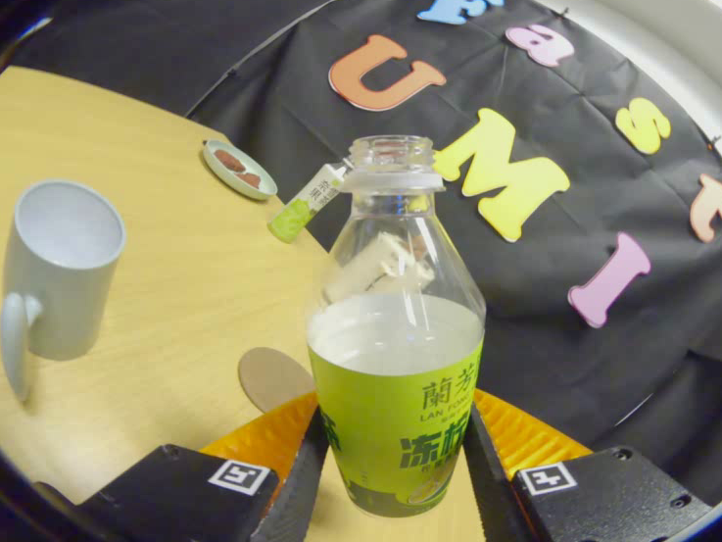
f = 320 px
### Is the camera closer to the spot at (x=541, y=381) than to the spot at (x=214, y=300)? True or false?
False.

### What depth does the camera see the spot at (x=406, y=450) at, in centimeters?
9.3

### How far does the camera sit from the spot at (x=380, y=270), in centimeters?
9.2

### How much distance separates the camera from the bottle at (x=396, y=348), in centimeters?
8.7

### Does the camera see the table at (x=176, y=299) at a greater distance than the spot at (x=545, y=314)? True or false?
False.

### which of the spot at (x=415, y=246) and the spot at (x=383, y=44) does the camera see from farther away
spot at (x=383, y=44)

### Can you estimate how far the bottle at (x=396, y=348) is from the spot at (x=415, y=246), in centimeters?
3.5

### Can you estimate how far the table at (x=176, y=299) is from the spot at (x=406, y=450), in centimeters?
27.7

